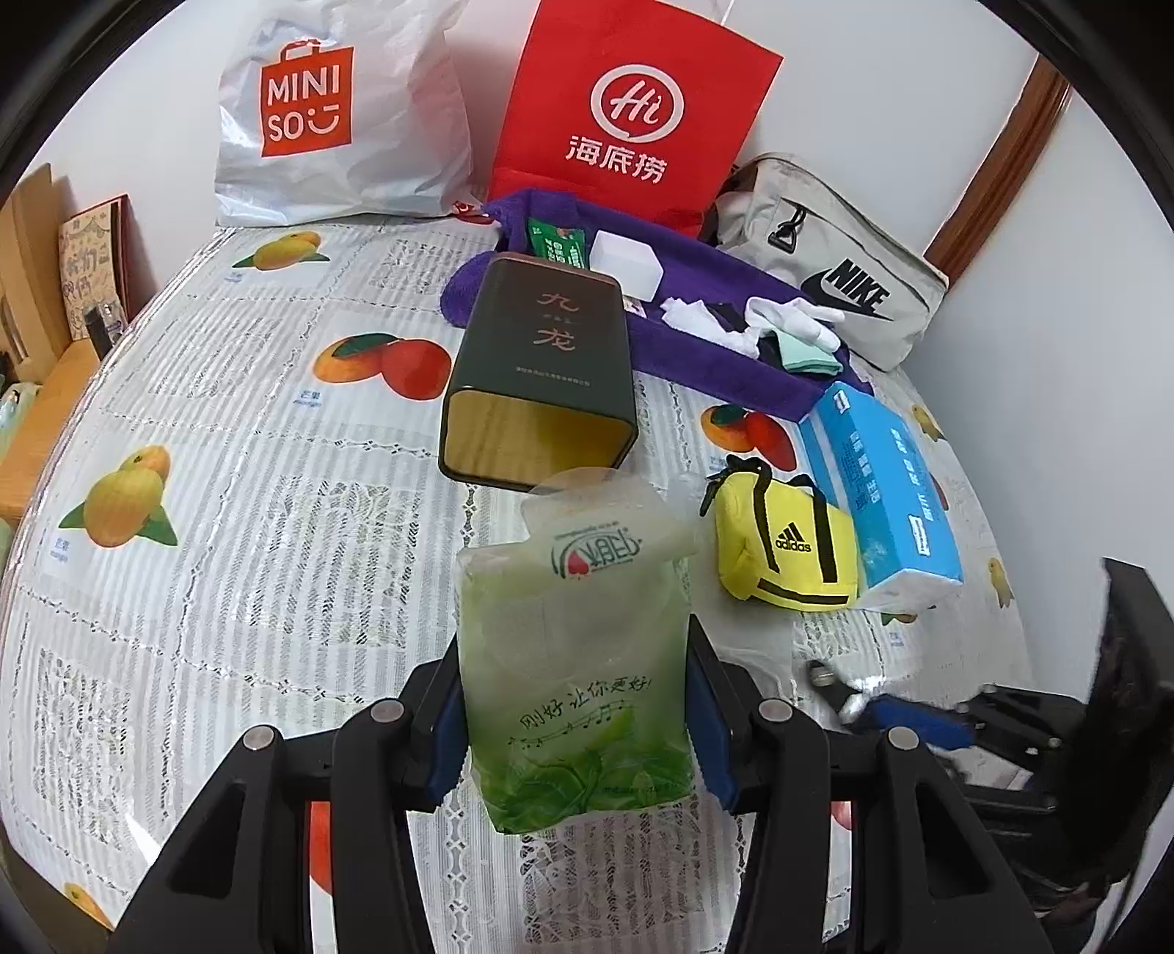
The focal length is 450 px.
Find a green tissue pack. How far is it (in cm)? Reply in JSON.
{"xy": [580, 661], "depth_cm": 8.5}
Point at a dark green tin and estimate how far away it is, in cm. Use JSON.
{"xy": [544, 368], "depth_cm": 17.8}
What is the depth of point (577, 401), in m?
0.174
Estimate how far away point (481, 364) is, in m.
0.171
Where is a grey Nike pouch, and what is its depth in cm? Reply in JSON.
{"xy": [830, 272], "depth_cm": 40.6}
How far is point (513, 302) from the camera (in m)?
0.197
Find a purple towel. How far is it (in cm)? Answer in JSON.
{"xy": [705, 346], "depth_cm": 27.9}
